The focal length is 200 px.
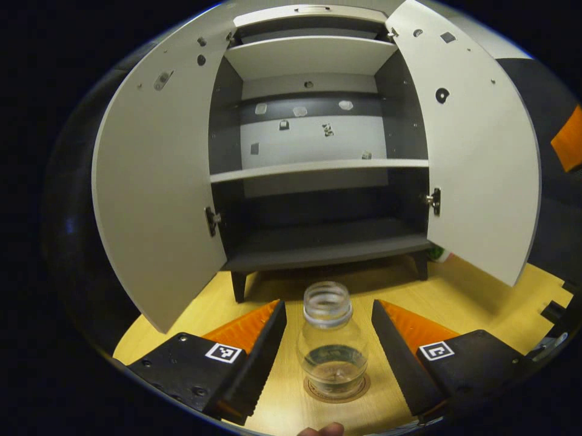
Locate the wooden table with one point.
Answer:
[279,387]

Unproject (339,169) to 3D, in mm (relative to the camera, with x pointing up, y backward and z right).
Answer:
(100, -330, 84)

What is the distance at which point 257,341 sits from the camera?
88mm

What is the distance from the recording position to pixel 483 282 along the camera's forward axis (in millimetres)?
282

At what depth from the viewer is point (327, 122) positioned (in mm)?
555

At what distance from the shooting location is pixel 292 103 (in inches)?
21.55

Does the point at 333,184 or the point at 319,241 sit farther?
the point at 333,184

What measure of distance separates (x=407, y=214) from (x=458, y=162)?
9.94 inches

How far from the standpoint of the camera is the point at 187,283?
23.8 cm

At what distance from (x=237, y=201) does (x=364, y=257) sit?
0.365 m

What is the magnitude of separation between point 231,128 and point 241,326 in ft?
1.874

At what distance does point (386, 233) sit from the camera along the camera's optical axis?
433 millimetres

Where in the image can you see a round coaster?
[337, 399]

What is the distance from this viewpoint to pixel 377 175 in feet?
1.870

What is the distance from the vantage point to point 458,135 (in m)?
0.206

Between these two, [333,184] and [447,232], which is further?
[333,184]

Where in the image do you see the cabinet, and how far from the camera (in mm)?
(319, 163), 326 mm

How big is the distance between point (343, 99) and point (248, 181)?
1.469 feet

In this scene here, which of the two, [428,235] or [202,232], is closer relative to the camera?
[202,232]

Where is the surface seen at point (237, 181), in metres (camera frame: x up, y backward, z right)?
(0.119, -0.540, -0.157)
